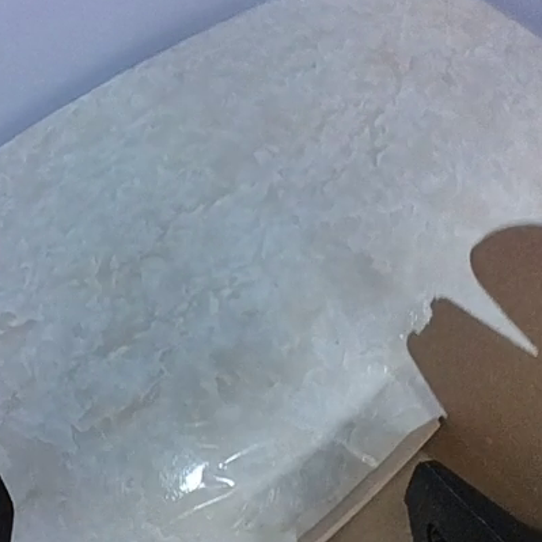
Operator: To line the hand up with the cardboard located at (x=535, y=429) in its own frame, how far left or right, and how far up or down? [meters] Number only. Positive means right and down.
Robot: 0.139, 0.047
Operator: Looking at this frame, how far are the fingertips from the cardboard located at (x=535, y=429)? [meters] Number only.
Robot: 0.154
